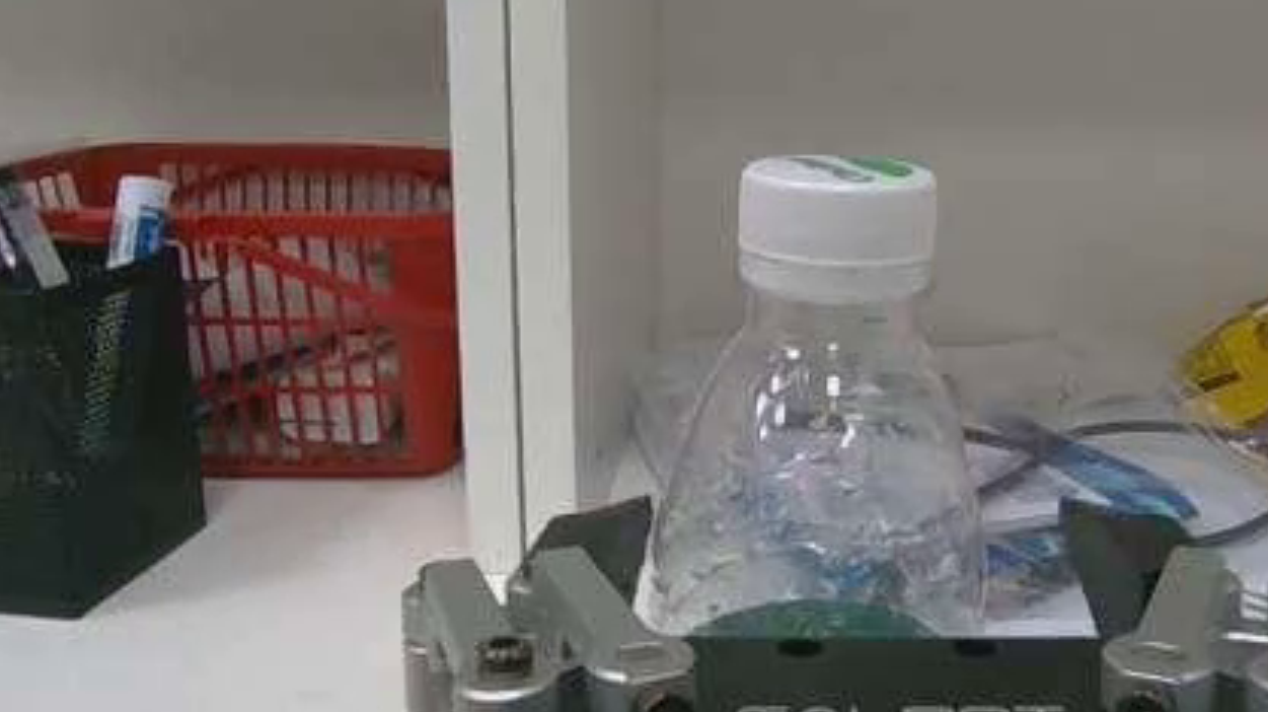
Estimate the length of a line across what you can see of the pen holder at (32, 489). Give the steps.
Real size ≈ 11.2 cm
Endpoints: (7, 276), (48, 615)
Apparent size = √((48 − 7)² + (615 − 276)²) = 341 px
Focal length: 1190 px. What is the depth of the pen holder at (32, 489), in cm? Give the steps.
Depth = focal length × real size / apparent size = 1190 × 11.2 / 341 = 39.1 cm
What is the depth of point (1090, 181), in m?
0.62
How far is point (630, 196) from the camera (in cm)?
52.2
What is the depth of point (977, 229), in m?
0.63
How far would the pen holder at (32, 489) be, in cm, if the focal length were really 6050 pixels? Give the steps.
Depth = focal length × real size / apparent size = 6050 × 11.2 / 341 = 198.7 cm
